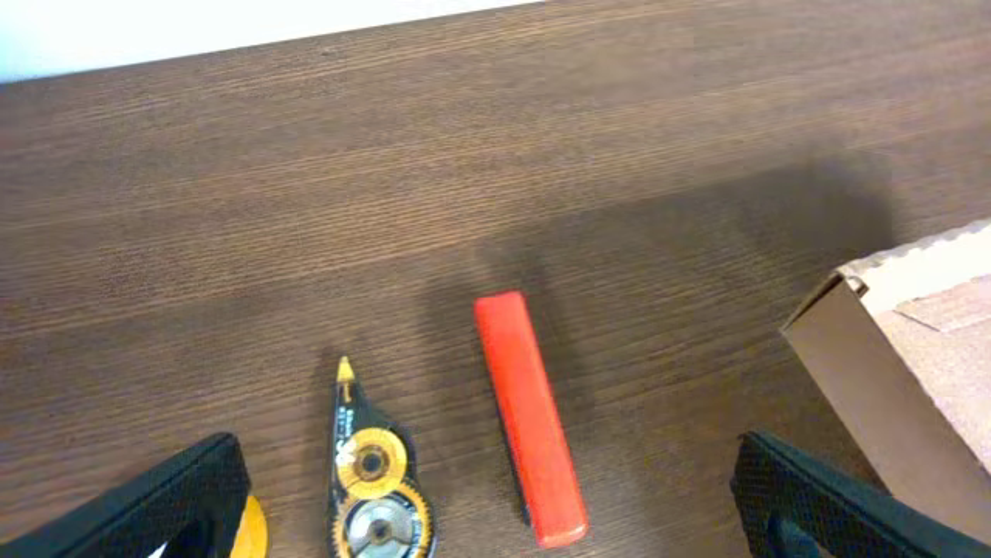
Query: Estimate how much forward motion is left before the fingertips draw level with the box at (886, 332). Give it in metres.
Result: 0.057 metres.
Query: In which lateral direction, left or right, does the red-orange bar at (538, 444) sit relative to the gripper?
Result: Right.
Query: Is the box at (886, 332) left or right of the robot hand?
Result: Right.
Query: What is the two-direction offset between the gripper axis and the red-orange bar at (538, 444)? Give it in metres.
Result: Right by 0.017 metres, down by 0.074 metres.
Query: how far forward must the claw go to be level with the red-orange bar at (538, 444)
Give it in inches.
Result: 3.1 inches.
